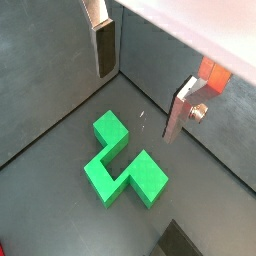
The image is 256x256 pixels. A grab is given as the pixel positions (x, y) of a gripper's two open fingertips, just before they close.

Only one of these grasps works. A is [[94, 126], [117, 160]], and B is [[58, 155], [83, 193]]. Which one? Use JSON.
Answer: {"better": "A", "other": "misses"}

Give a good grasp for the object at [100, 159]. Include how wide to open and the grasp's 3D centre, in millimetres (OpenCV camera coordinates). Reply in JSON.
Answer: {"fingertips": [[90, 196], [112, 173]], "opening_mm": 50, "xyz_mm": [-42, 76, 286]}

